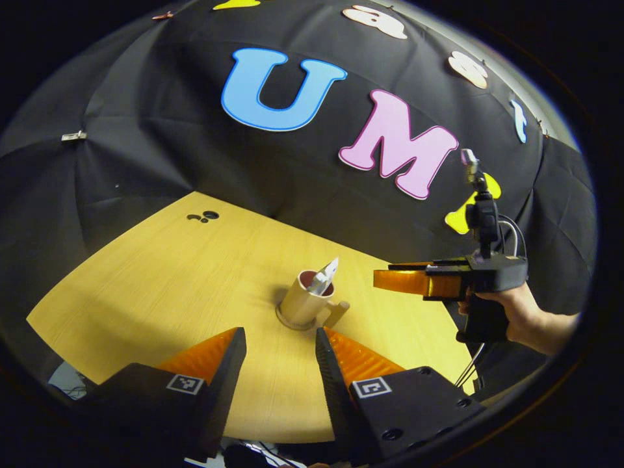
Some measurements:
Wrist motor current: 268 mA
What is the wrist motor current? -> The wrist motor current is 268 mA.
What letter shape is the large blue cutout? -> The large blue cutout is shaped like the letter U.
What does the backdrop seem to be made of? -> The backdrop seems to be made of black fabric.
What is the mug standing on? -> The mug is on a light, wood-coloured table.
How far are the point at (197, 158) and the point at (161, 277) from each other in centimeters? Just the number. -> 46.7
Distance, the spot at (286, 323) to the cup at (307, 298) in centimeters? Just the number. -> 8.5
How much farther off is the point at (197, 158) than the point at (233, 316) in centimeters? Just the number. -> 24.1
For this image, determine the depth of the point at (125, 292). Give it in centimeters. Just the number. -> 23.8
